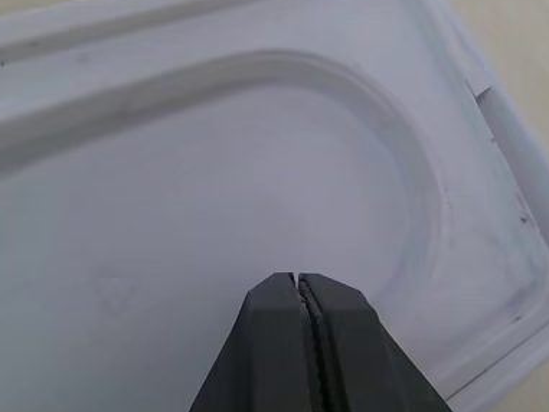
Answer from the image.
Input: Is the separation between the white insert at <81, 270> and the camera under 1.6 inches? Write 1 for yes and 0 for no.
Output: 0
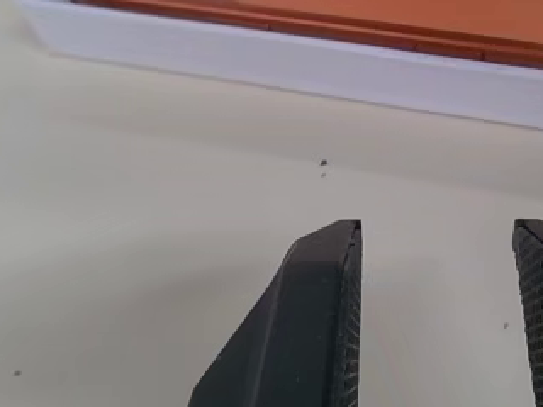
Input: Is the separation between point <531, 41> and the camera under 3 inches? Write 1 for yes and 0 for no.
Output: 0
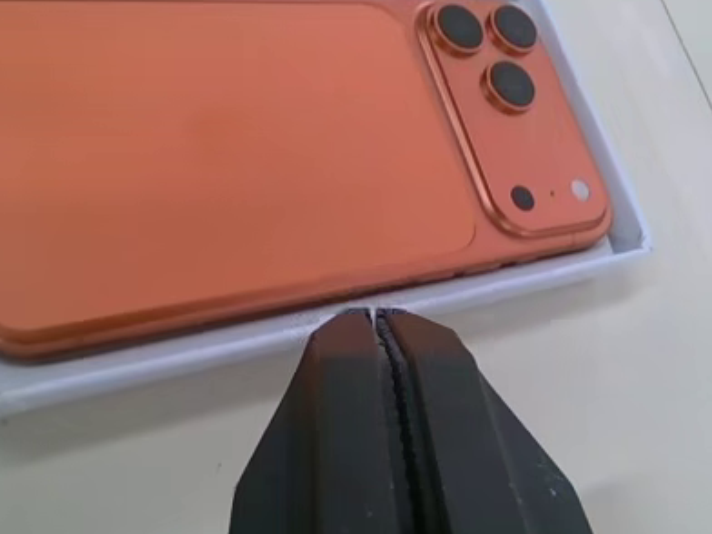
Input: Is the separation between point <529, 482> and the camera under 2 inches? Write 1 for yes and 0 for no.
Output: 0
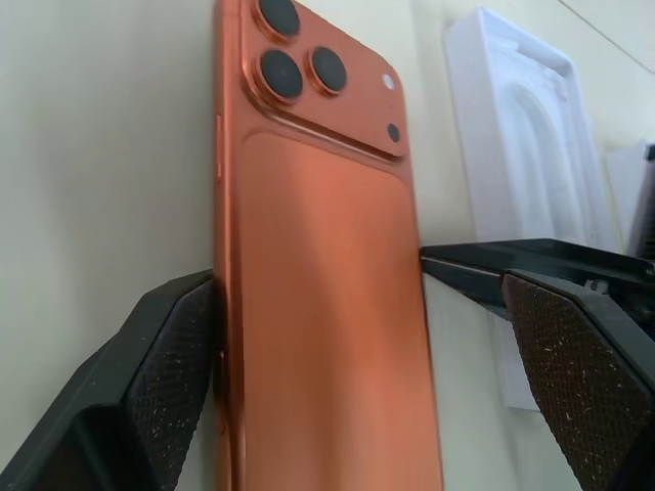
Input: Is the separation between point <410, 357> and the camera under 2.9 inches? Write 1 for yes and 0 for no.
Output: 0
